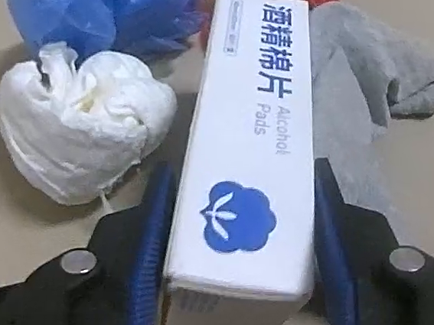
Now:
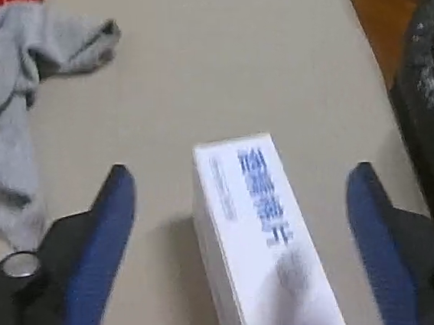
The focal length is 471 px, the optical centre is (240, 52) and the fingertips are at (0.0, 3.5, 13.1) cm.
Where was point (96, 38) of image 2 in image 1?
out of view
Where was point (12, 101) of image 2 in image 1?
[369, 152]
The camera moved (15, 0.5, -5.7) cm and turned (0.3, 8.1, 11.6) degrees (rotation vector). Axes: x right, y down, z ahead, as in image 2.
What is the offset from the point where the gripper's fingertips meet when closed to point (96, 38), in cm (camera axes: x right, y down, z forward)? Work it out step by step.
Same point in image 1: out of view, so can't triangulate
Depth ≈ 27.1 cm
Right of the camera ≈ -8.6 cm
Down from the camera ≈ -0.8 cm
From the fingertips = (right, down, depth) − fingertips = (-8.6, -0.8, 27.1) − (0.0, 3.5, 13.1) = (-8.6, -4.3, 14.0) cm
Would closing now pinch that exact spot? no
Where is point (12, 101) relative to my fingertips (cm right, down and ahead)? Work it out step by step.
Same point in image 1: (369, 152)
Lens distortion: too large to triangulate
Depth ≈ 22.4 cm
Right of the camera ≈ -11.9 cm
Down from the camera ≈ 2.6 cm
From the fingertips = (right, down, depth) − fingertips = (-11.9, 2.6, 22.4) − (0.0, 3.5, 13.1) = (-11.9, -0.9, 9.3) cm
Would closing now pinch that exact spot? no
